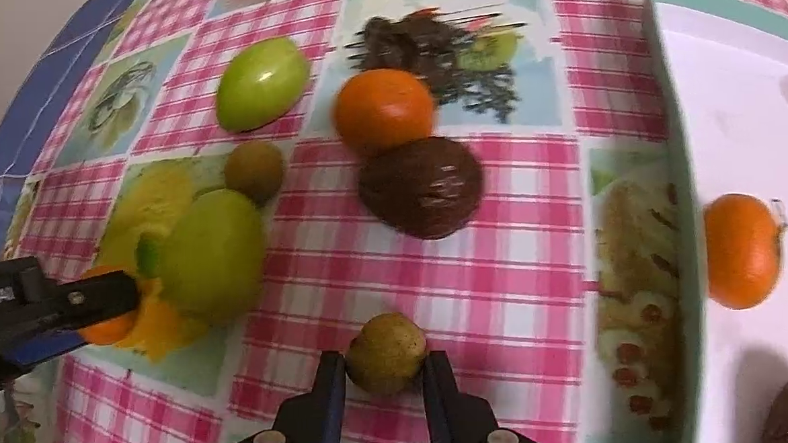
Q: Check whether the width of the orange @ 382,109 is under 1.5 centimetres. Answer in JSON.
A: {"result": false}
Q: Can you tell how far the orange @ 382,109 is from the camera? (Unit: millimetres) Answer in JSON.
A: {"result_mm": 134}
